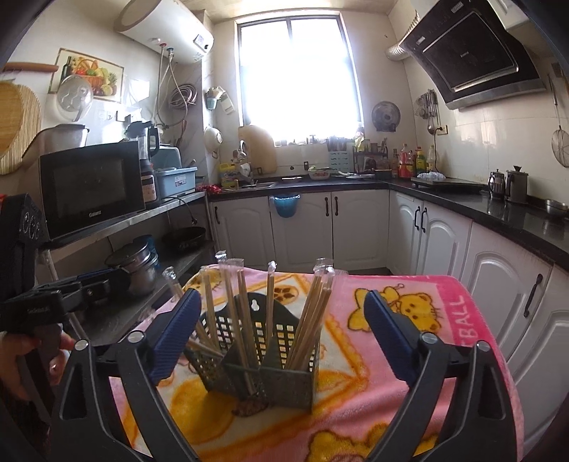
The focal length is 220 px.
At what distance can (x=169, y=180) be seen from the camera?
109.7 centimetres

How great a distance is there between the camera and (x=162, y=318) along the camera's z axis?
85 mm

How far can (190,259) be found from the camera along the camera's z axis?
1195 mm

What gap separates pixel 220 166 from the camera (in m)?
1.876

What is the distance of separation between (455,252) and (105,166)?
1.318 m

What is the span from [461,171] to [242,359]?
1.686 m

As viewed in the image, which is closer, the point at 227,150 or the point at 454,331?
the point at 454,331

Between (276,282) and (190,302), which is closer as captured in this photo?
(190,302)

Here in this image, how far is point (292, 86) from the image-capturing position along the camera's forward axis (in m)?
1.760

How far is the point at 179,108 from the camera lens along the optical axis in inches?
55.71

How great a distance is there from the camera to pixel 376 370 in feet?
0.924

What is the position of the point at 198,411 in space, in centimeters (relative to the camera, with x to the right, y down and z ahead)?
(-12.8, 27.0, 23.2)

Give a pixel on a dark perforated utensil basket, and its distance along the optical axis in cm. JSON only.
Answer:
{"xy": [284, 380], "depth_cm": 21.3}

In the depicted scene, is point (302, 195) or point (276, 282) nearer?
point (276, 282)

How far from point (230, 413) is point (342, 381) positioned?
0.589ft

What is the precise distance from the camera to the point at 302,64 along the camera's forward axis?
1683 millimetres

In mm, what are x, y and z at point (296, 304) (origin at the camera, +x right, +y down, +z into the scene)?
(32, 168, 497)

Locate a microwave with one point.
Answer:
(89, 185)

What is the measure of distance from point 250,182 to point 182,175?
632mm
